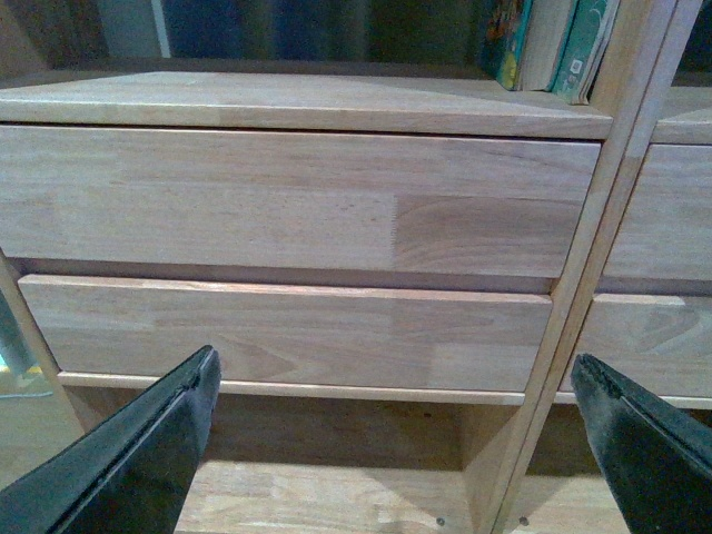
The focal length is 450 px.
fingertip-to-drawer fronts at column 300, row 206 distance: 318 millimeters.
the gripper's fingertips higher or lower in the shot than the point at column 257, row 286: Lower.
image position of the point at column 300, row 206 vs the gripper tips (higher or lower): Higher.
